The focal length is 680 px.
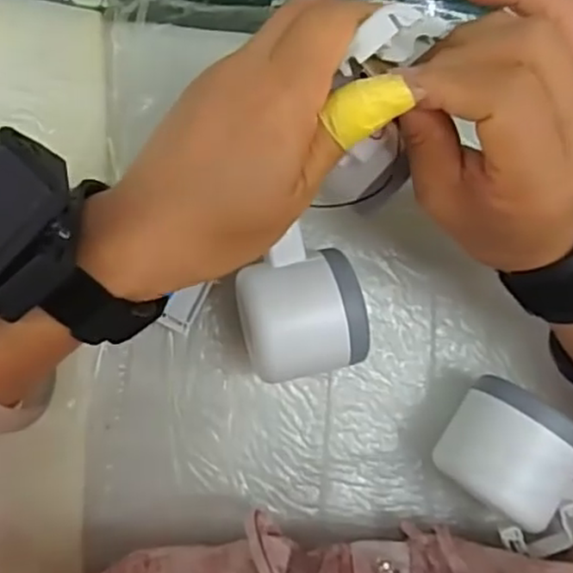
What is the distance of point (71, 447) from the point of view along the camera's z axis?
13.78 inches

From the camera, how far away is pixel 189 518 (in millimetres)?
364

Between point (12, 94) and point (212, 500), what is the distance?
236 millimetres

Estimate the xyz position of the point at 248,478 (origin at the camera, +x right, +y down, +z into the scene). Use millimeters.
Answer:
(-22, 97, 371)

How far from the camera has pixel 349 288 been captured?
0.326 metres

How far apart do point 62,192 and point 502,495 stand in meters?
0.256

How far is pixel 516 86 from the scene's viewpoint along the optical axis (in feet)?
0.728

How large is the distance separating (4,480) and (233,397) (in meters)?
0.120

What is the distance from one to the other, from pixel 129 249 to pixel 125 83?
150mm

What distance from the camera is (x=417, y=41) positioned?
0.256 meters

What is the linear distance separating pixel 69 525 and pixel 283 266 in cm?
16.7

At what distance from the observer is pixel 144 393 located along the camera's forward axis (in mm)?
362

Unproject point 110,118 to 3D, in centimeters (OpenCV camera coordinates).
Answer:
(-9.5, -9.0, 35.1)

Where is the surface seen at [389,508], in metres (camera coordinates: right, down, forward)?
(0.052, 0.115, 0.387)

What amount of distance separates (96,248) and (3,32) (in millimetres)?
174

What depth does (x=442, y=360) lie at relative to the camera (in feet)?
1.278

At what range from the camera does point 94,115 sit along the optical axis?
34.9 centimetres

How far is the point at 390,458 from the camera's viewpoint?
1.269ft
